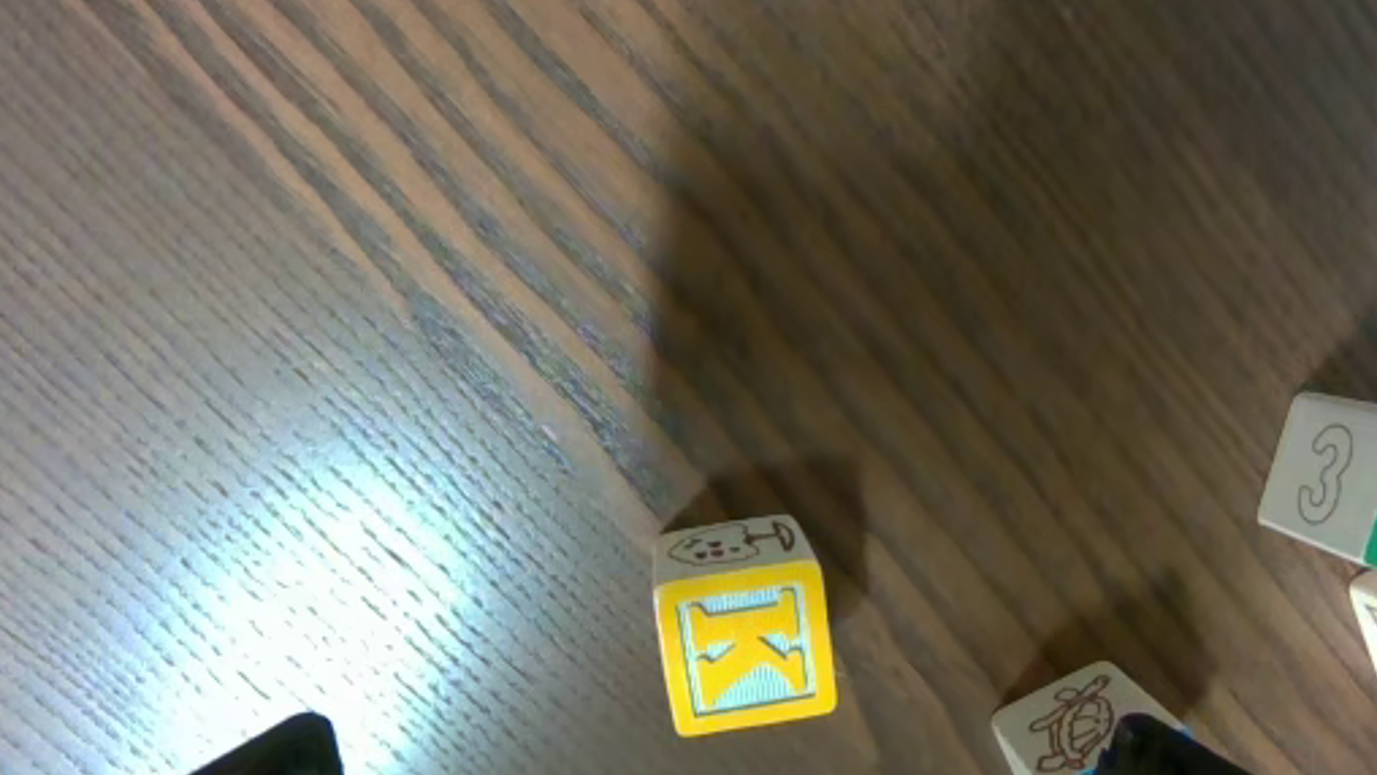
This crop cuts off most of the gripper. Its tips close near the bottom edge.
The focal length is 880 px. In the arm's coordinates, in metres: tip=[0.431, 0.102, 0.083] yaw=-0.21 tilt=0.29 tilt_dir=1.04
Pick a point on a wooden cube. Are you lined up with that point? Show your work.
Wooden cube: pixel (741, 602)
Where the gripper would land: (675, 589)
Error right in the image ≈ 0.011 m
Error up in the image ≈ -0.003 m
Image right, in the arm's axes = (cos(yaw), sin(yaw)) = (cos(-0.21), sin(-0.21)) = (0.978, -0.208)
Image up, in the arm's axes = (-sin(yaw), cos(yaw)) = (0.208, 0.978)
Move = error right × image right + error up × image up = 0.011 × (0.978, -0.208) + (-0.003) × (0.208, 0.978) = (0.010, -0.005) m
Target = tip + move = (0.431, 0.102) + (0.010, -0.005) = (0.441, 0.097) m
Length of the move = √(0.010² + (-0.005)²) = 0.011 m
Lined up (within 0.02 m)? 0.011 < 0.02, so yes
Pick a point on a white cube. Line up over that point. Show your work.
White cube: pixel (1053, 727)
Where the gripper would land: (675, 589)
Error right in the image ≈ 0.080 m
Error up in the image ≈ -0.037 m
Image right, in the arm's axes = (cos(yaw), sin(yaw)) = (cos(-0.21), sin(-0.21)) = (0.978, -0.208)
Image up, in the arm's axes = (-sin(yaw), cos(yaw)) = (0.208, 0.978)
Move = error right × image right + error up × image up = 0.080 × (0.978, -0.208) + (-0.037) × (0.208, 0.978) = (0.071, -0.053) m
Target = tip + move = (0.431, 0.102) + (0.071, -0.053) = (0.502, 0.049) m
Length of the move = √(0.071² + (-0.053)²) = 0.089 m
Lined up before moving (within 0.02 m)? 0.089 ≥ 0.02, so no
